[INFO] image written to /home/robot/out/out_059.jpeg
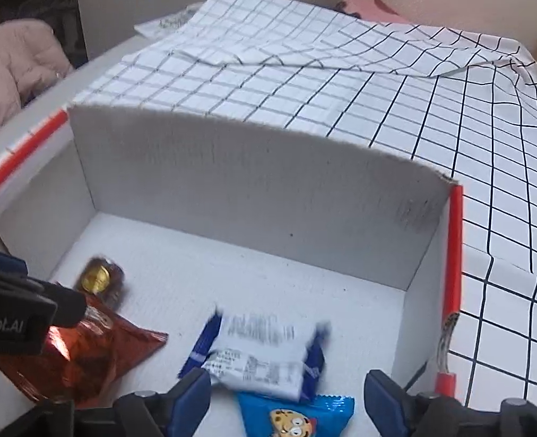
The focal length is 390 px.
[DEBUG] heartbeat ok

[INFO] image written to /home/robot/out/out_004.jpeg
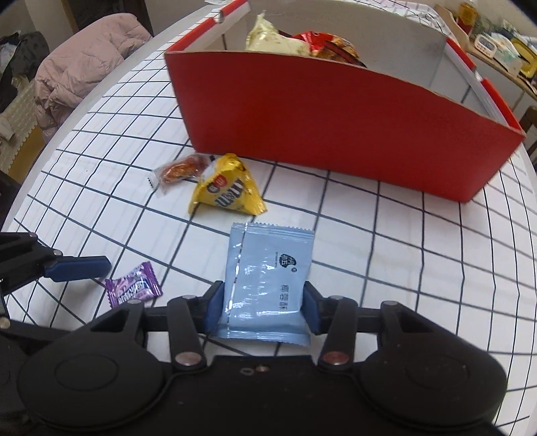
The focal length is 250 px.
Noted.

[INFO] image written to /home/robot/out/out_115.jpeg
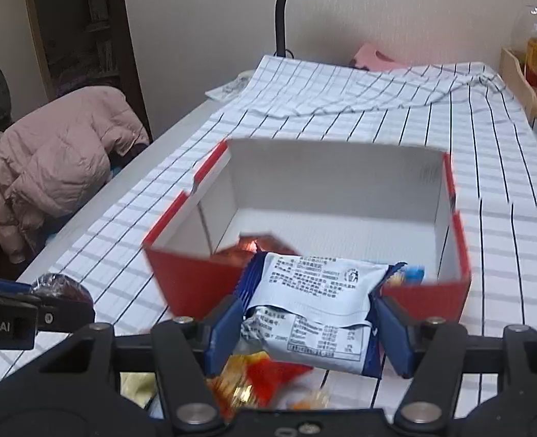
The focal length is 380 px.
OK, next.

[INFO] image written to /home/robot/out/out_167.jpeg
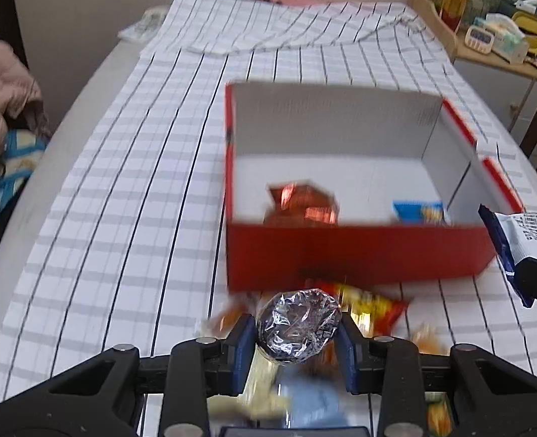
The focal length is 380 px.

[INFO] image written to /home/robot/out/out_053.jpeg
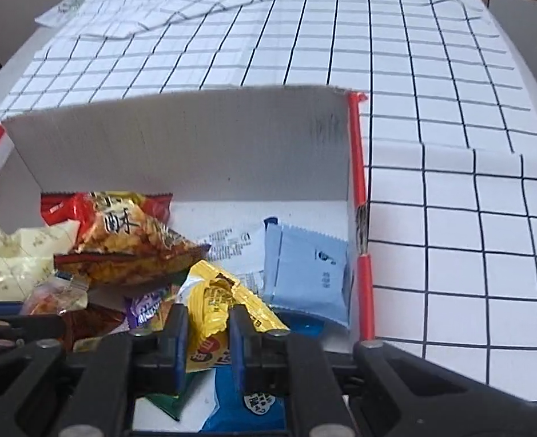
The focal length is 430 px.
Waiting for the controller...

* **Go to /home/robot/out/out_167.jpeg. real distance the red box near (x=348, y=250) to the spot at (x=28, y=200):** 399 millimeters
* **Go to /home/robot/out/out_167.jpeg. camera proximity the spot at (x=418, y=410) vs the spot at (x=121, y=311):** the spot at (x=418, y=410)
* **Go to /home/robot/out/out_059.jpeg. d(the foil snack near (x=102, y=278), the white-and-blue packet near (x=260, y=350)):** 121 millimeters
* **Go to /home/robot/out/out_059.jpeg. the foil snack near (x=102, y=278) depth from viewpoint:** 255 millimeters
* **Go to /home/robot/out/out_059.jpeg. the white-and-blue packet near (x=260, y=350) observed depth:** 226 millimeters
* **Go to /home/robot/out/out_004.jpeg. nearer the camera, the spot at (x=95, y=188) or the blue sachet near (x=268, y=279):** the blue sachet near (x=268, y=279)
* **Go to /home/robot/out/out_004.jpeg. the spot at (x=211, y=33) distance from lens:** 171 millimeters
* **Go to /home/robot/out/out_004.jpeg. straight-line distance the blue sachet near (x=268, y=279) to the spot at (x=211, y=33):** 213 millimeters
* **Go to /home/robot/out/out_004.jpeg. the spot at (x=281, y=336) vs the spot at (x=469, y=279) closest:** the spot at (x=281, y=336)
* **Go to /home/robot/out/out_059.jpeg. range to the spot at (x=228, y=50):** 571 millimeters
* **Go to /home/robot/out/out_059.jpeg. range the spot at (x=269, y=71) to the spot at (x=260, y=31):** 173 millimeters
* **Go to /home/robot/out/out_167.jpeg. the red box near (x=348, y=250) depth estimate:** 305 millimeters
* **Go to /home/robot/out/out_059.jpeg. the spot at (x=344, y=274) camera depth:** 293 millimeters
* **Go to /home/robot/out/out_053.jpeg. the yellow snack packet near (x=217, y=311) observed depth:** 138 millimeters
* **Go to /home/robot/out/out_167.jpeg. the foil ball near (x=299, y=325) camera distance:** 136 millimeters
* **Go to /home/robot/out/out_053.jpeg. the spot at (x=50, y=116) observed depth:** 294 millimeters
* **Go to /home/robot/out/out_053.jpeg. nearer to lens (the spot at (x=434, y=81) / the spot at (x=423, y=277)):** the spot at (x=423, y=277)
